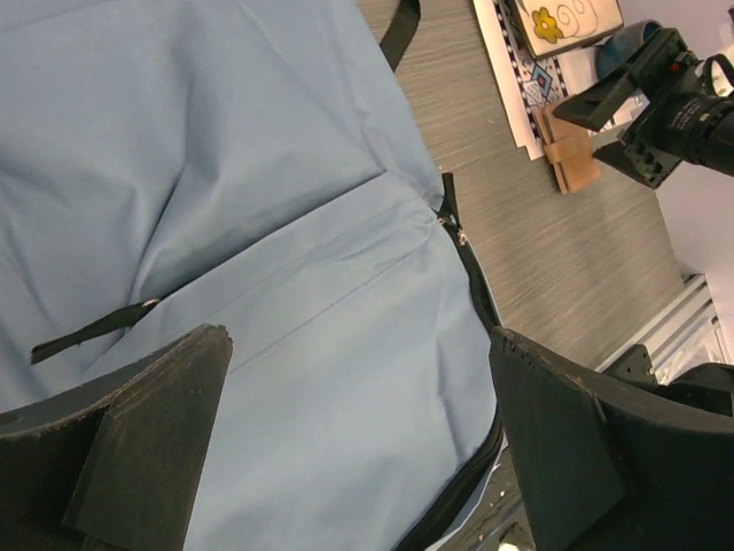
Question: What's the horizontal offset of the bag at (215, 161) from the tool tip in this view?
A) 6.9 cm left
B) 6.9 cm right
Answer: A)

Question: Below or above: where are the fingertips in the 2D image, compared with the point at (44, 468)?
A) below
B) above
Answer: B)

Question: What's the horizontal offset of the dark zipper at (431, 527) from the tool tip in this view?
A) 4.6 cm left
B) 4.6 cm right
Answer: B)

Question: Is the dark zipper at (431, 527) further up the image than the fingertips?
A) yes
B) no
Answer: B)

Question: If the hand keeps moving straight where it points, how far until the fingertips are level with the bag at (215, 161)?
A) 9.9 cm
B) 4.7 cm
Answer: A)

